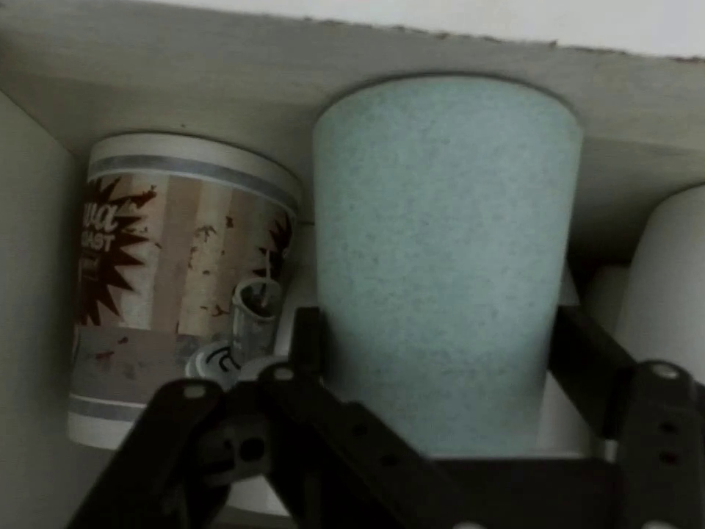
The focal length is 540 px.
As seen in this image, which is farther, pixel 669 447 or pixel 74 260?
pixel 74 260

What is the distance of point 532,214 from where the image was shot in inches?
5.61

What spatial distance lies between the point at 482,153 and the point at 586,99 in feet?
0.12

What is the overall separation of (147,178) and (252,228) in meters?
0.04

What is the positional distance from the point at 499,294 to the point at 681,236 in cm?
9.9

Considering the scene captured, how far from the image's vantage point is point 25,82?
0.17 metres

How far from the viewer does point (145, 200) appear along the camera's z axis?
18.8 cm

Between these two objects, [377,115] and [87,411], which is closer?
[377,115]

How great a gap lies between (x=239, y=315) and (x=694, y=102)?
15.6 cm

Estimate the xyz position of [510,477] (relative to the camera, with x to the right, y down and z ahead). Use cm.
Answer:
(2.7, 3.6, 9.1)

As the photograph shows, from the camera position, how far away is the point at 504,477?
91 millimetres

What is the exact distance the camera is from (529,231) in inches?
5.61

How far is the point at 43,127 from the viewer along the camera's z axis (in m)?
0.20

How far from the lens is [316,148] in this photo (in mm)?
163

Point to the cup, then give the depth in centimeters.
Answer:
[444,242], 13.7 centimeters

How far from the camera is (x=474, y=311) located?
0.14 meters

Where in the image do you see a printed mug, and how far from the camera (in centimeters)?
(180,279), 18.8 centimeters

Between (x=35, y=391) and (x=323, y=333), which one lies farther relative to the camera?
(x=35, y=391)

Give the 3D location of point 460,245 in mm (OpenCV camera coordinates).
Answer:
(27, -5, 137)
